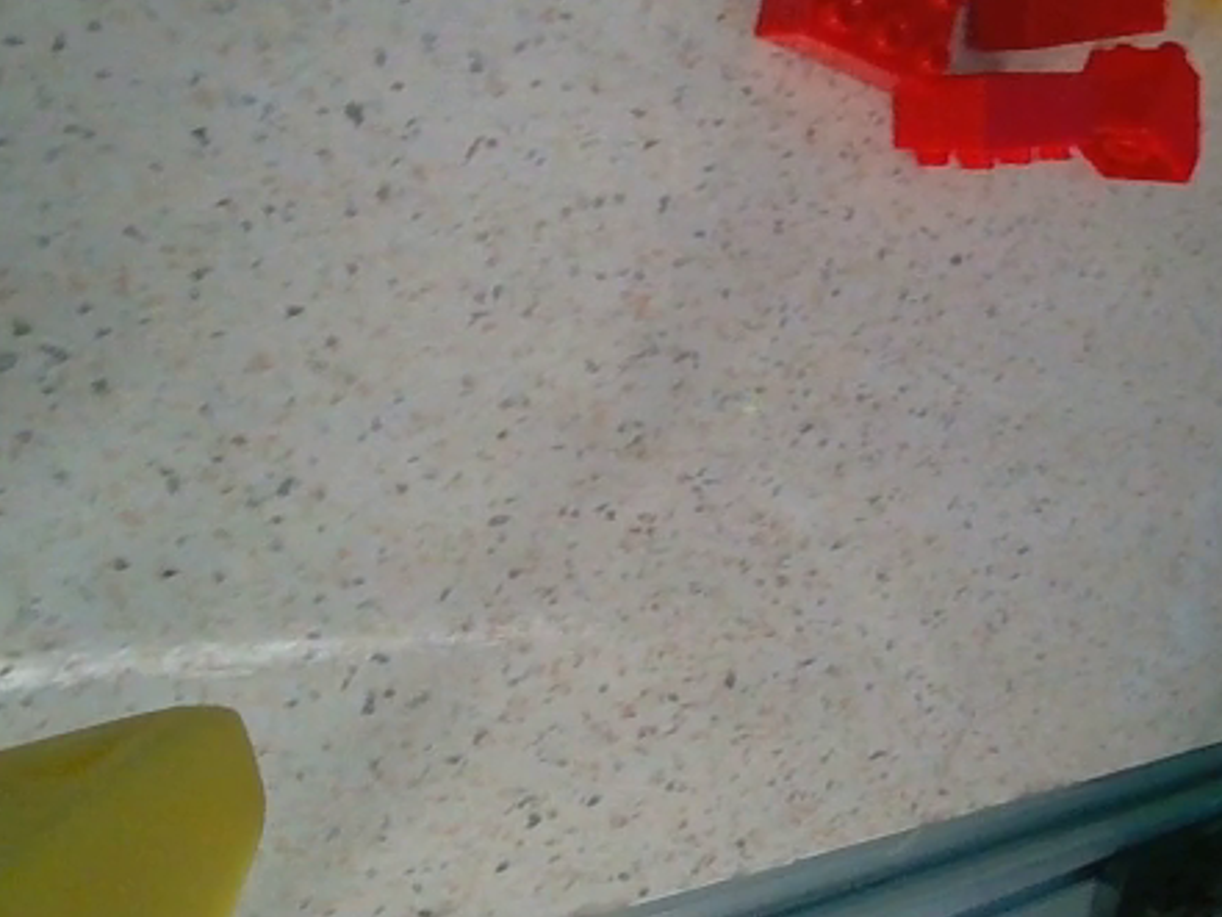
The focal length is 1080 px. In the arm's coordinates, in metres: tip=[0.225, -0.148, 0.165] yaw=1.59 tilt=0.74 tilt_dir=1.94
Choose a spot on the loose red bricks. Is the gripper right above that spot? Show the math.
Loose red bricks: at (982, 34)
Spot straight below the gripper: (273, 413)
Gap right in the image ≈ 0.191 m
Gap up in the image ≈ 0.077 m
Image right, in the arm's axes = (cos(yaw), sin(yaw)) = (cos(1.59), sin(1.59)) = (-0.019, 1.000)
Image up, in the arm's axes = (-sin(yaw), cos(yaw)) = (-1.000, -0.019)
Move = gap right × image right + gap up × image up = 0.191 × (-0.019, 1.000) + 0.077 × (-1.000, -0.019) = (-0.081, 0.190) m
Target = tip + move = (0.225, -0.148) + (-0.081, 0.190) = (0.144, 0.042) m
Distance to move = √((-0.081)² + 0.190²) = 0.207 m
Lined up (within 0.02 m)? 0.207 ≥ 0.02, so no
